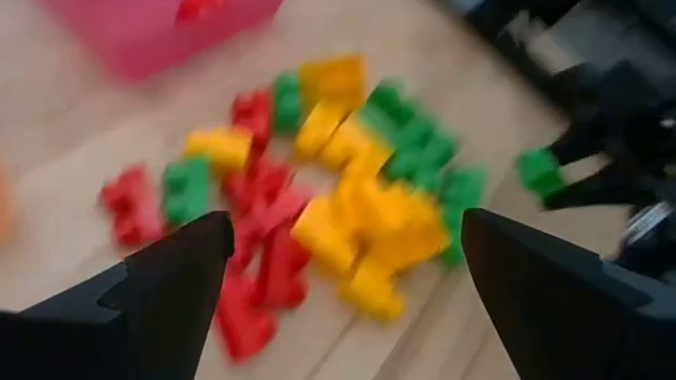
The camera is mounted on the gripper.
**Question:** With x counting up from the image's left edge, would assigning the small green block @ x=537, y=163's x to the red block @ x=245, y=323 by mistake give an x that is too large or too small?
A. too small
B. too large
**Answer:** B. too large

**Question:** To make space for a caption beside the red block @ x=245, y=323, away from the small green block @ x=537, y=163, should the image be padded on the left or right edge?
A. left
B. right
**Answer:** A. left

